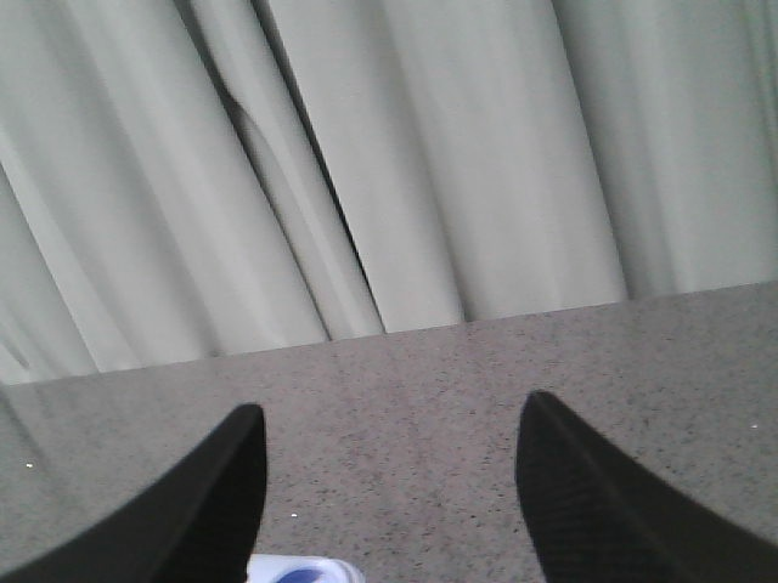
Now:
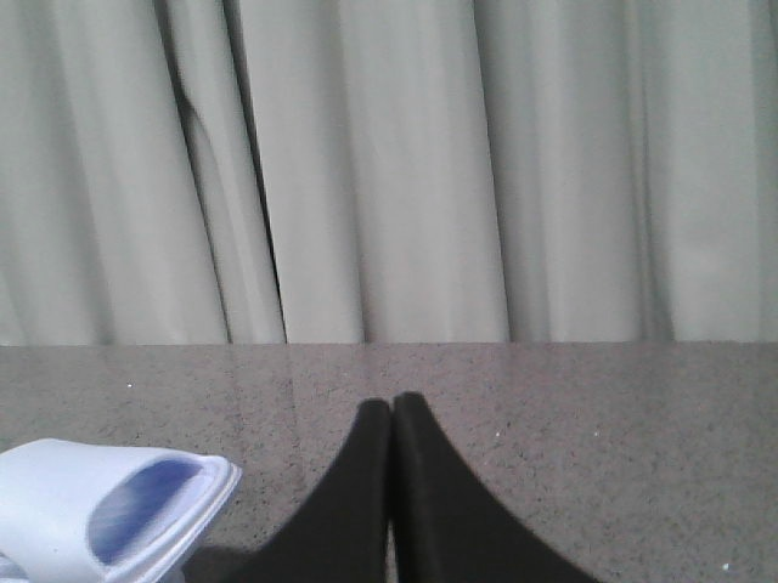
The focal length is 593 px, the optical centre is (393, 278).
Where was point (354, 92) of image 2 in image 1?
[406, 53]
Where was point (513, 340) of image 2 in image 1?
[633, 298]
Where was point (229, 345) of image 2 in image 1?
[329, 344]
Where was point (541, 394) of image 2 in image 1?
[682, 373]
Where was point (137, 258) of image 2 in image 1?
[222, 270]
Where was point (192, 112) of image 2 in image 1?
[243, 113]
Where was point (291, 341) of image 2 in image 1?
[389, 332]
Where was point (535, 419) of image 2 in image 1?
[681, 412]
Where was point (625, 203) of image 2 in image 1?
[755, 121]
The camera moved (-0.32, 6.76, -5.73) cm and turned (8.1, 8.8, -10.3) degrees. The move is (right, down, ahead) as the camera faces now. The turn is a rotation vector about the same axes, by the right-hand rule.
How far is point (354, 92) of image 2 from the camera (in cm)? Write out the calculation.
Match in image 1: (406, 53)
Lens distortion: small
Corrected for the turn = (406, 53) rotated by (-8.1, -8.8, 10.3) degrees = (348, 141)
Disparity in y = 141 - 92 = 49 px
Pixels from centre = 141 - 278 = -137 px
Depth = (focal length × move down - pixels from centre × move ahead) / disparity = (593 × 6.76 - (-137) × (-5.73)) / 49 = (4008.68 - 785.01) / 49 = 3223.67 / 49 = 65.8 cm
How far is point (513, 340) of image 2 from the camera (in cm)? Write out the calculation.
Match in image 1: (633, 298)
Lens distortion: small
Corrected for the turn = (633, 298) rotated by (-8.1, -8.8, 10.3) degrees = (522, 413)
Disparity in y = 413 - 340 = 73 px
Pixels from centre = 413 - 278 = 135 px
Depth = (focal length × move down - pixels from centre × move ahead) / disparity = (593 × 6.76 - 135 × (-5.73)) / 73 = (4008.68 - (-773.55)) / 73 = 4782.23 / 73 = 65.5 cm
